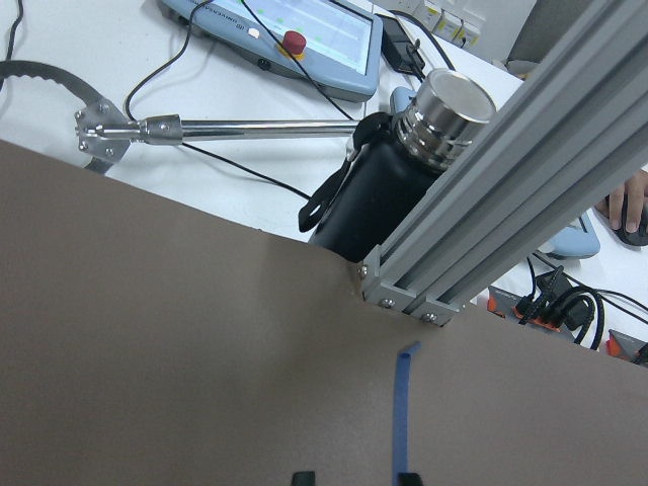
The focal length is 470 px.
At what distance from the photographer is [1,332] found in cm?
22.0

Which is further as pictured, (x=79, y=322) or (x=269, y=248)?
(x=269, y=248)

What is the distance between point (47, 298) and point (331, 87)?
0.464 meters

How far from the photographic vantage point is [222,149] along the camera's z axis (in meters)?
0.494

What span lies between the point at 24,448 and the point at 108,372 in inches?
1.77

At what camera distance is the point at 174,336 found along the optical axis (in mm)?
252

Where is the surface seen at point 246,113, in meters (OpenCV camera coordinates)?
(-0.090, -0.152, 0.545)

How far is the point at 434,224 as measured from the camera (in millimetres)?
257

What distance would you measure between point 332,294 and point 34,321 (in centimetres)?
16.8

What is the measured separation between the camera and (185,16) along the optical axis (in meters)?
0.564

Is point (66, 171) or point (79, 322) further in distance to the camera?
point (66, 171)

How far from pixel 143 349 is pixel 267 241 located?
10.6cm

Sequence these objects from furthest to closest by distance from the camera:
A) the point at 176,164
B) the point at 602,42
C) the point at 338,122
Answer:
the point at 338,122, the point at 176,164, the point at 602,42

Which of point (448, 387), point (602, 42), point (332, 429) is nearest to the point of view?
point (602, 42)

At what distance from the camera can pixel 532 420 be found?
319 millimetres

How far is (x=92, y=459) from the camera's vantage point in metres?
0.207

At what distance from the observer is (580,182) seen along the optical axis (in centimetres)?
22.3

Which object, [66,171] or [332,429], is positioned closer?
[332,429]

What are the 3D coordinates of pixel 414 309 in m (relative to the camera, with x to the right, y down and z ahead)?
(0.061, 0.043, 0.317)

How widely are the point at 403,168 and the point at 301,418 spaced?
15.9 cm

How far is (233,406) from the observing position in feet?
0.801

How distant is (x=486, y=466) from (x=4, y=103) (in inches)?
19.07

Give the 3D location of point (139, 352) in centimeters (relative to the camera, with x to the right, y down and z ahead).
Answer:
(-9.5, 5.5, 24.0)
